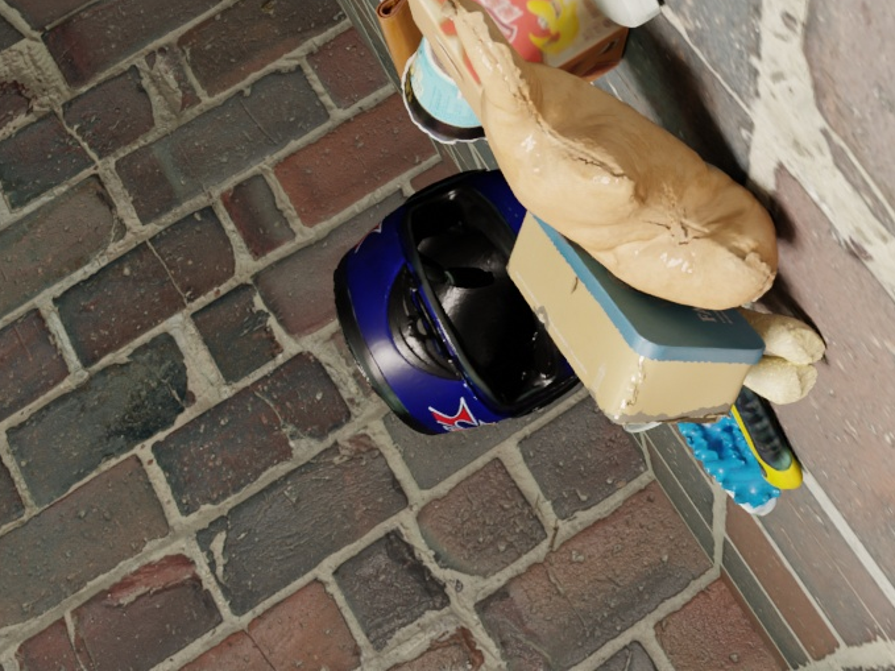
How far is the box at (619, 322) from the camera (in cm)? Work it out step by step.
Endpoints: (507, 266), (745, 380)
Real size ~ 15.2 cm
Size in the image = sqrt((745 - 507)**2 + (380 - 266)**2) = 264 px
Focal length ~ 1210 px
Distance = focal length * real size / size in the image = 1210 * 15.2 / 264 = 69.7 cm
